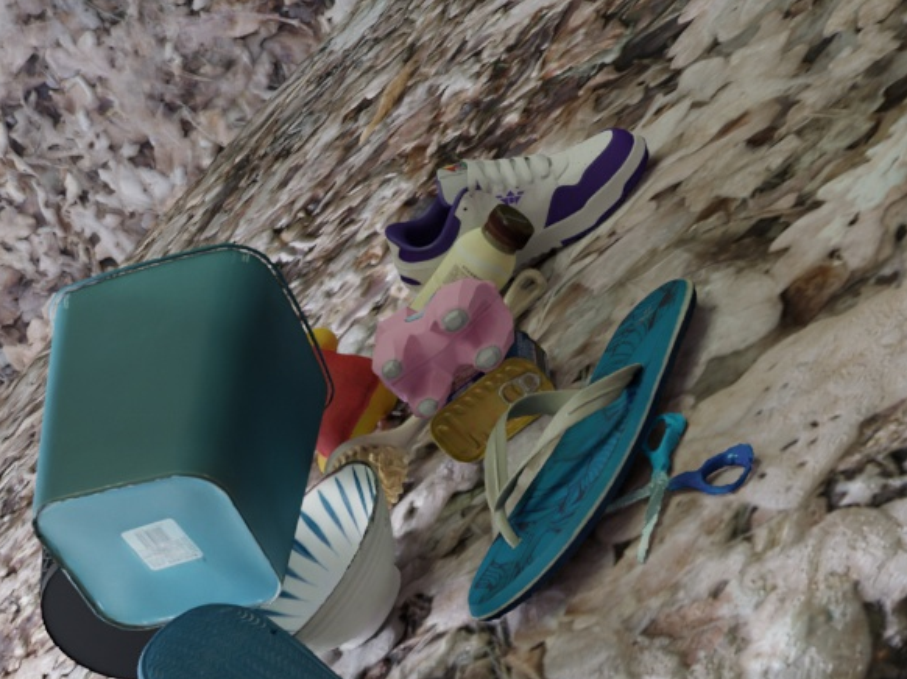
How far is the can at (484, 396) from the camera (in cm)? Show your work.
Opposite edges: (443, 451), (543, 351)
True size across the line of sight ≈ 10.9 cm
Size in the image = √((543 − 443)² + (451 − 351)²) = 141 px
Focal length ≈ 1430 px
Distance from the camera = focal length × true size ÷ size in the image = 1430 × 10.9 ÷ 141 = 110.5 cm
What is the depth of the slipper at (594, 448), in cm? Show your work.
Opposite edges: (693, 287), (467, 605)
True size across the line of sight ≈ 26.0 cm
Size in the image = √((693 − 467)² + (605 − 287)²) = 390 px
Distance from the camera = focal length × true size ÷ size in the image = 1430 × 26.0 ÷ 390 = 95.3 cm
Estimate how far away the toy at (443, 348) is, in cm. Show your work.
Opposite edges: (385, 385), (500, 295)
True size across the line of sight ≈ 11.2 cm
Size in the image = √((500 − 385)² + (385 − 295)²) = 146 px
Distance from the camera = focal length × true size ÷ size in the image = 1430 × 11.2 ÷ 146 = 109.7 cm
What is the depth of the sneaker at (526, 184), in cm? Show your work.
Opposite edges: (386, 227), (646, 170)
True size across the line of sight ≈ 23.5 cm
Size in the image = √((646 − 386)² + (227 − 170)²) = 266 px
Distance from the camera = focal length × true size ÷ size in the image = 1430 × 23.5 ÷ 266 = 126.3 cm
